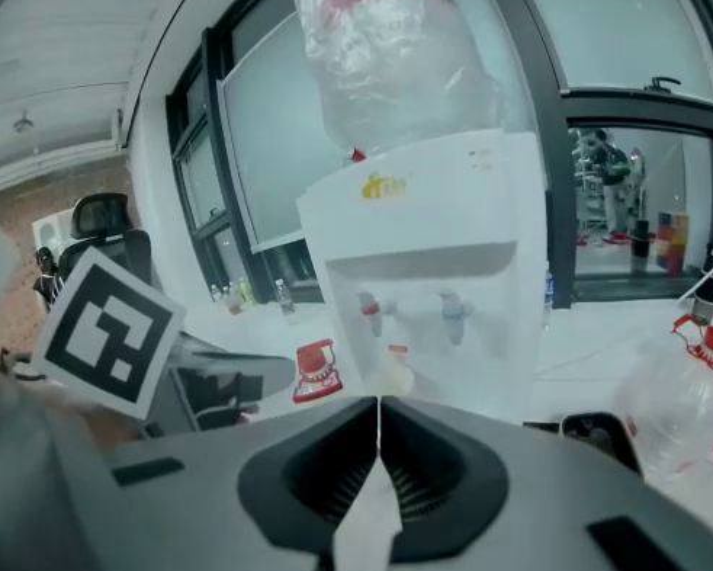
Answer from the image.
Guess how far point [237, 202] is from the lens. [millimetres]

1338 mm.

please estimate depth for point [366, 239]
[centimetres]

25.1 cm.

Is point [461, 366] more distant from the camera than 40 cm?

No.

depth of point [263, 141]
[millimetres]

1094 mm.

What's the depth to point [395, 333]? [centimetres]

32.6 cm.

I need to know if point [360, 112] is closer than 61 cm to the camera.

Yes.

